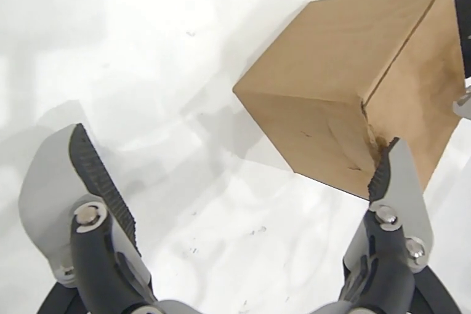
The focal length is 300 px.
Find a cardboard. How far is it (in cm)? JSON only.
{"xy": [361, 71], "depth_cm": 11.6}
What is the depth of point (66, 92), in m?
0.113
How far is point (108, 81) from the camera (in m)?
0.122
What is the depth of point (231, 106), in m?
0.164
